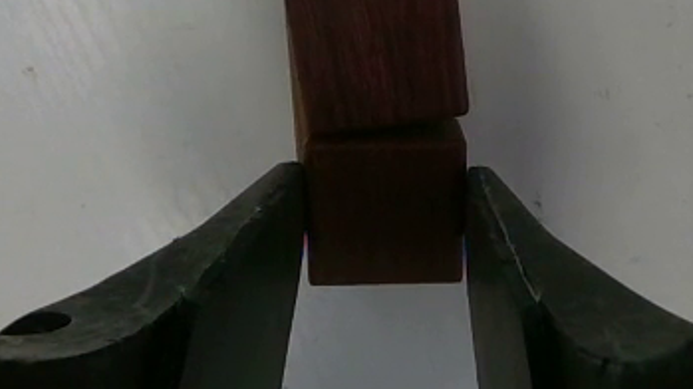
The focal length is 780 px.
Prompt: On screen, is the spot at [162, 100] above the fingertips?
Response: Yes.

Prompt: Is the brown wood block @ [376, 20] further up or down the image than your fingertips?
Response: The brown wood block @ [376, 20] is further up in the image.

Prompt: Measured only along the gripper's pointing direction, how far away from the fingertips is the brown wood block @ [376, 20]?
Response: Around 1.5 centimeters forward.

